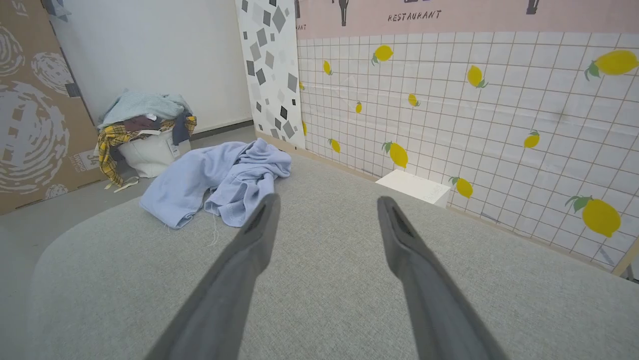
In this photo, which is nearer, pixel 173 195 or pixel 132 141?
pixel 173 195

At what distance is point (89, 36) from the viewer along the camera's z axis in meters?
1.27

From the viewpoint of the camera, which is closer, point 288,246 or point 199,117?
point 288,246

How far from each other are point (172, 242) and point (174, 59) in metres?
1.71

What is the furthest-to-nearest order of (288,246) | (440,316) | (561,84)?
(561,84), (288,246), (440,316)

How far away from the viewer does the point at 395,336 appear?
0.704 feet

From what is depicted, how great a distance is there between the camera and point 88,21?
1.25m

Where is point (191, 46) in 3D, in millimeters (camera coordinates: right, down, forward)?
(-874, -886, 1638)

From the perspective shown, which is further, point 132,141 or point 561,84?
point 132,141

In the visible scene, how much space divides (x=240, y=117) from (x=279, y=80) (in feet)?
2.86

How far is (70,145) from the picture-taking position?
47.45 inches

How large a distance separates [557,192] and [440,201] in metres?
0.30

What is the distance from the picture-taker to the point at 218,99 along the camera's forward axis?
6.214ft

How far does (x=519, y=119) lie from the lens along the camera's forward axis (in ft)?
2.14

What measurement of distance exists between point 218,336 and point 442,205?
2.963 feet

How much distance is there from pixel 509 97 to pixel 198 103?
1850mm

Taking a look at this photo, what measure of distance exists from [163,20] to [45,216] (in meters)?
1.26

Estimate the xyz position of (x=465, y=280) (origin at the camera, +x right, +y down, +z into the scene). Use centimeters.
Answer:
(15.4, 11.0, 26.3)

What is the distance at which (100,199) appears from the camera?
47.68 inches

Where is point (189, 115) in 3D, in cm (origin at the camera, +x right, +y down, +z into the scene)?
(-74.6, -35.3, 138.3)

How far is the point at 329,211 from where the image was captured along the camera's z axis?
385 millimetres

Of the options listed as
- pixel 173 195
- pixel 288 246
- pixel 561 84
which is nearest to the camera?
pixel 288 246

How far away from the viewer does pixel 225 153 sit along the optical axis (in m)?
0.46
